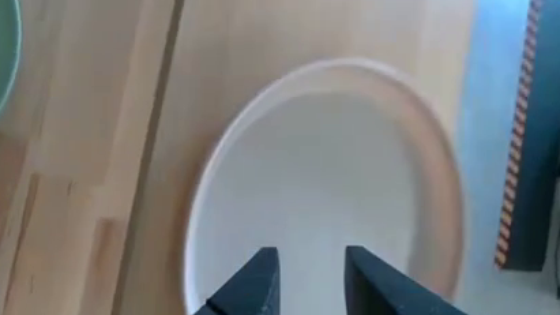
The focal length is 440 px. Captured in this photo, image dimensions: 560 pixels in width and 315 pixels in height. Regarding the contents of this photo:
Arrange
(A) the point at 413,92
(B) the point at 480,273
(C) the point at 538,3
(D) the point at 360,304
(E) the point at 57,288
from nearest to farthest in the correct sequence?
1. (D) the point at 360,304
2. (A) the point at 413,92
3. (E) the point at 57,288
4. (B) the point at 480,273
5. (C) the point at 538,3

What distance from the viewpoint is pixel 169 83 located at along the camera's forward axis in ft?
0.623

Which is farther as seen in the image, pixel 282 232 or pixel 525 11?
pixel 525 11

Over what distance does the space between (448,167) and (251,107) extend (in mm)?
133

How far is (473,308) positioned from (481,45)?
4.068 feet

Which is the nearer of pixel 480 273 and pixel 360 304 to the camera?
pixel 360 304

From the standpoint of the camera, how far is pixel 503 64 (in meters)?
2.176

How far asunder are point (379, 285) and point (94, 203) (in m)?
0.273

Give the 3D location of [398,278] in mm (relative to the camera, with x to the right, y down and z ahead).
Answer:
(23, 24, 85)

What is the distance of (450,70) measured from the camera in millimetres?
293

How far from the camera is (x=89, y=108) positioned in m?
0.308

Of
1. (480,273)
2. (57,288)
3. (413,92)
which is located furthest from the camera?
(480,273)

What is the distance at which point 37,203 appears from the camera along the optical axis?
289mm

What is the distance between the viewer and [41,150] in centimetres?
29.0

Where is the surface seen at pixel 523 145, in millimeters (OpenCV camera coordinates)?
(1256, -61, 2296)

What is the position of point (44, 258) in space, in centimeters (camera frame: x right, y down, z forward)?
(-16.0, 6.8, 29.1)

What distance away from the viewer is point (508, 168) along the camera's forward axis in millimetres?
2221

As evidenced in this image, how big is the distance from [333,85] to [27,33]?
20.5 centimetres

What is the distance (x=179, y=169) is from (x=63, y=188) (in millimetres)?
149

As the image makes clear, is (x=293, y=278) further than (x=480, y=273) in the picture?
No

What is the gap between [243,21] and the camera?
209mm

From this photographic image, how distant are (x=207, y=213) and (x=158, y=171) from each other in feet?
0.098

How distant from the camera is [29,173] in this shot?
11.27 inches
